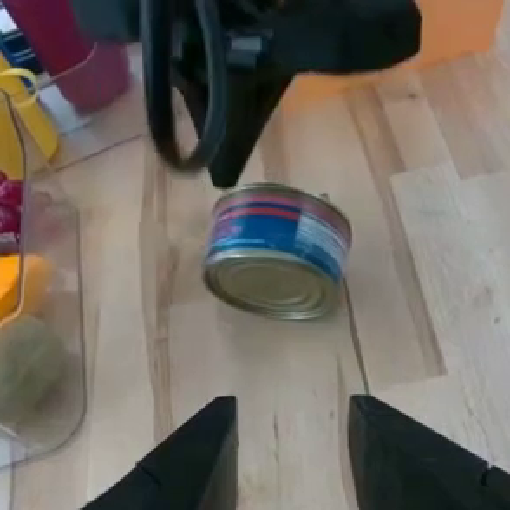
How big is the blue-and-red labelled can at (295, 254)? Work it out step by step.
Actual span: about 7.6 cm
Opposite edges: (209, 237), (345, 264)
Span in pixels = sqrt((345 - 209)^2 + (264 - 237)^2) = 139 px
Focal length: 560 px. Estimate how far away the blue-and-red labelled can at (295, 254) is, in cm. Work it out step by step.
Distance = focal length * actual span / span in pixels = 560 * 7.6 / 139 = 30.6 cm
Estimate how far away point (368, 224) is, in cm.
37.7
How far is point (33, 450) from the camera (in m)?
0.362
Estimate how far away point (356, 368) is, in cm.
32.6
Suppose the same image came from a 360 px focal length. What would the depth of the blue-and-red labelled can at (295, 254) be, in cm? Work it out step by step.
Distance = focal length * actual span / span in pixels = 360 * 7.6 / 139 = 19.7 cm
